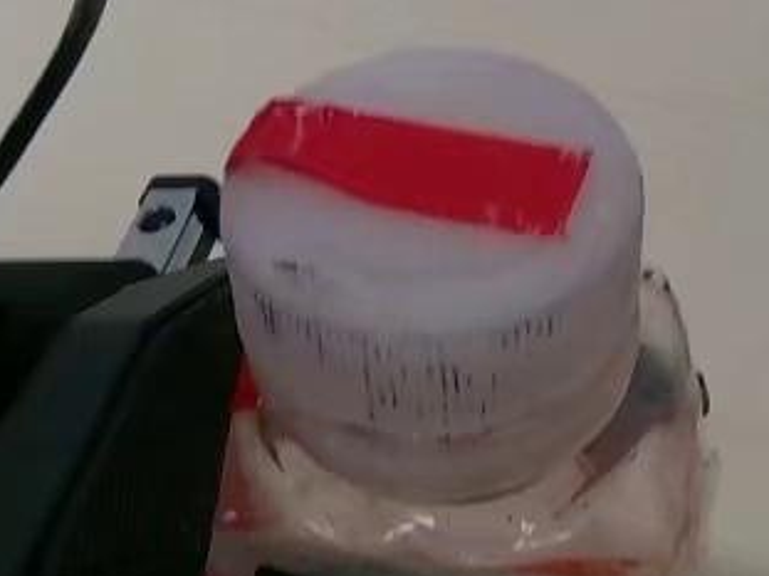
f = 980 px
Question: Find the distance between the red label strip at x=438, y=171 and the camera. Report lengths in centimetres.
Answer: 8.7 centimetres

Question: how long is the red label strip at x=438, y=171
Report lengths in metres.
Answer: 0.032 metres

